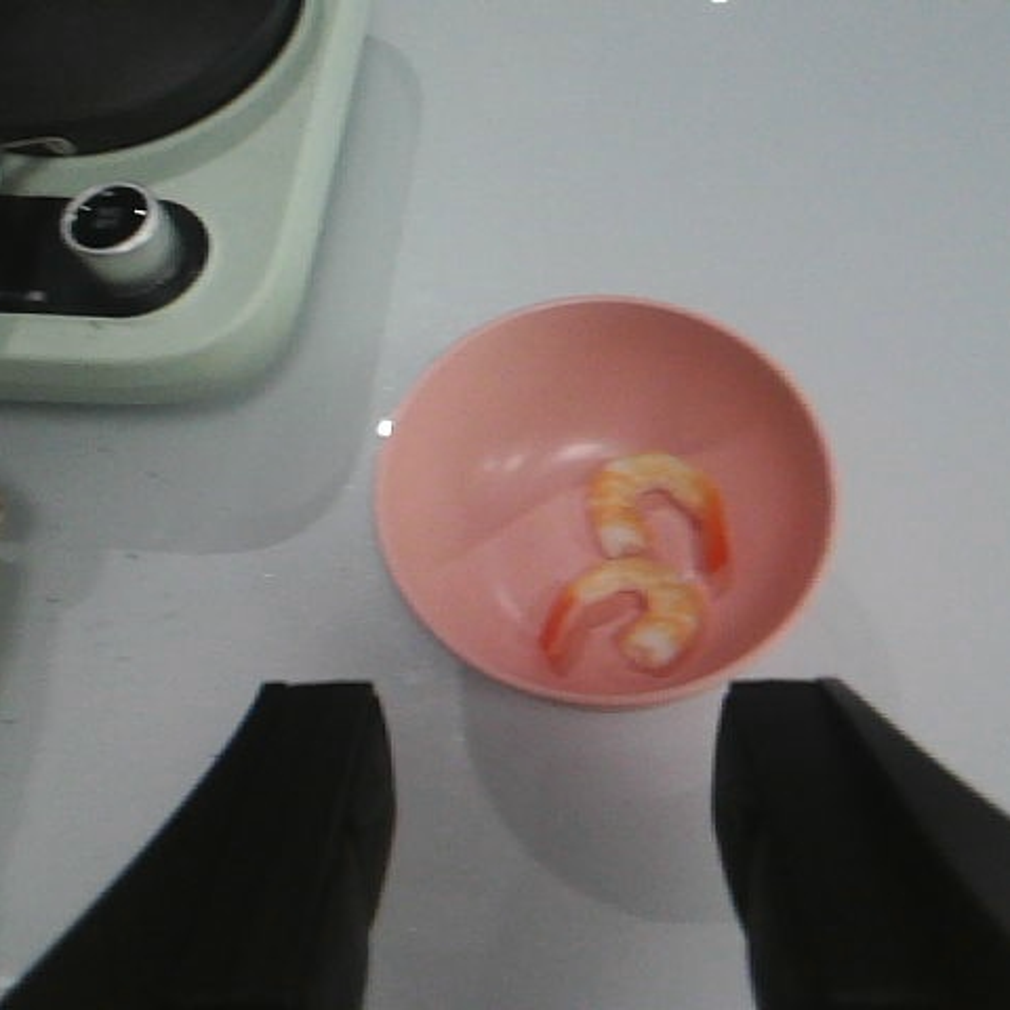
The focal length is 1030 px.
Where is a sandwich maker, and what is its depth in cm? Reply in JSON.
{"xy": [97, 173], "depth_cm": 37.5}
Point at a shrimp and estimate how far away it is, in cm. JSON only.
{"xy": [668, 625], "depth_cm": 32.3}
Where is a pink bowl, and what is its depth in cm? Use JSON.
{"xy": [560, 388], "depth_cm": 34.9}
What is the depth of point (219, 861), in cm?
8.6
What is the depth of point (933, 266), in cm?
40.4
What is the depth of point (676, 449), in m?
0.36
